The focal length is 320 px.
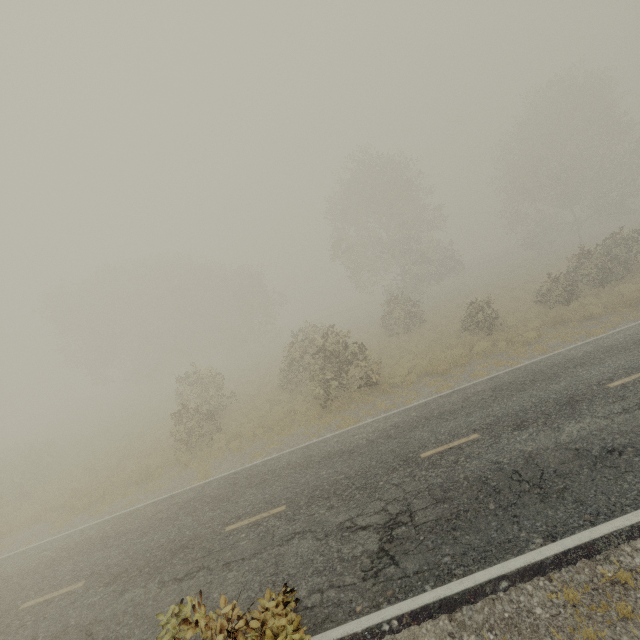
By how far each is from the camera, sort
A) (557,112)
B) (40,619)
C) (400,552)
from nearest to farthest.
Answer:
(400,552), (40,619), (557,112)

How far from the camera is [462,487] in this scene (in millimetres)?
7484

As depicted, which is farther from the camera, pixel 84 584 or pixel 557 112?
pixel 557 112

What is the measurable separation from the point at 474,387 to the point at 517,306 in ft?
38.9

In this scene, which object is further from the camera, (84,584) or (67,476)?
(67,476)

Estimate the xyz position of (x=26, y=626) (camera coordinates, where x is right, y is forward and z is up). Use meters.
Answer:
(-7.26, 7.92, -7.58)

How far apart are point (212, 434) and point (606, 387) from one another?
17.2 m

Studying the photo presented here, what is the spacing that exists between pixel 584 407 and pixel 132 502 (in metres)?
16.3

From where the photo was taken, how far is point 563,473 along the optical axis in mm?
6922

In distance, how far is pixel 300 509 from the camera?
8664 mm

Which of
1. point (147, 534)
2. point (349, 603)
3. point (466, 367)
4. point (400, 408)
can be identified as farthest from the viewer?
point (466, 367)

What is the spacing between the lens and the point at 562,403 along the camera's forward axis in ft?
30.4

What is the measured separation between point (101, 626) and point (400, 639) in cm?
672

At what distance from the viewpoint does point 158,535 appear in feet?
32.1

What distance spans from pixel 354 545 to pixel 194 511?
240 inches

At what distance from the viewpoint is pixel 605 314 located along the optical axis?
1548 cm

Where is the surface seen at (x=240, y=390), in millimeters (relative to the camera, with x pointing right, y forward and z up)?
(-6312, 25406, -5597)

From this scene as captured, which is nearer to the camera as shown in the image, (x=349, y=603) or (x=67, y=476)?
(x=349, y=603)
